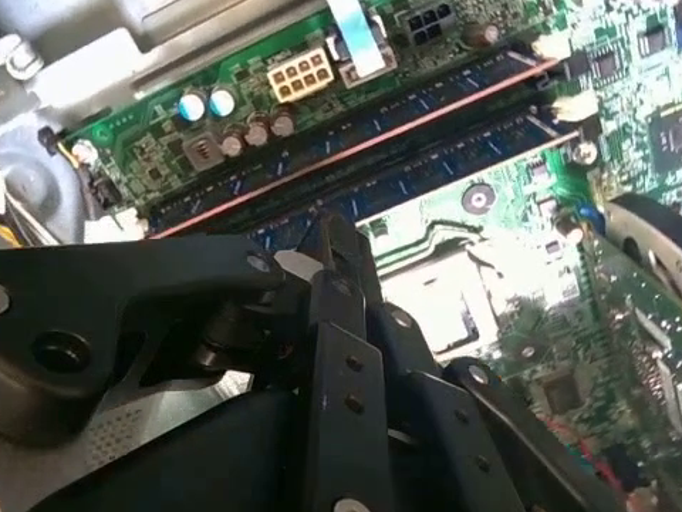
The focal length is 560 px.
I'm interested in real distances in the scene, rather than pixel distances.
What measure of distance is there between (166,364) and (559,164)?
0.519ft

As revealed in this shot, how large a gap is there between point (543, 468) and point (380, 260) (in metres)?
0.125

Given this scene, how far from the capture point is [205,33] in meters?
0.186

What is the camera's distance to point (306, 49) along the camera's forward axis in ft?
0.587

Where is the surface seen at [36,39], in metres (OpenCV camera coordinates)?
(-0.104, -0.074, 0.188)

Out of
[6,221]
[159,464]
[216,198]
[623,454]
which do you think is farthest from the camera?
[623,454]

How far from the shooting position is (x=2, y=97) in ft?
0.556

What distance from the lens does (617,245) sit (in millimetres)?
191

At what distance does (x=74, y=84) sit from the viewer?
0.185 m

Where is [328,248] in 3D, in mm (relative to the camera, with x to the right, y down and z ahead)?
(-3, -2, 138)

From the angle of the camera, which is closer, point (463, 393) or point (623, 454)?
point (463, 393)

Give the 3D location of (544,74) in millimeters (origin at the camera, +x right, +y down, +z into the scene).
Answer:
(61, -55, 173)

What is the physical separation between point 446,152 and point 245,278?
0.339ft

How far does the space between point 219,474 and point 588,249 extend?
178 millimetres

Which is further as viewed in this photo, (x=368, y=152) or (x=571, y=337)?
(x=571, y=337)

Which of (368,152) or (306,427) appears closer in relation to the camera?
(306,427)

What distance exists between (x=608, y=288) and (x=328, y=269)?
125 mm

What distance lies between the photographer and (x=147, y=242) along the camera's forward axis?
0.096 meters

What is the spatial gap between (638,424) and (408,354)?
0.186 meters

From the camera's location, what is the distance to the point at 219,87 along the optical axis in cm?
18.0

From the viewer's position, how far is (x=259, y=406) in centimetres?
8.1

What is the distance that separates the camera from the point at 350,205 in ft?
0.598

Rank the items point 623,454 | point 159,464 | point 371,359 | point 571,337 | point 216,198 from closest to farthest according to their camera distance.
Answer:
1. point 159,464
2. point 371,359
3. point 216,198
4. point 571,337
5. point 623,454
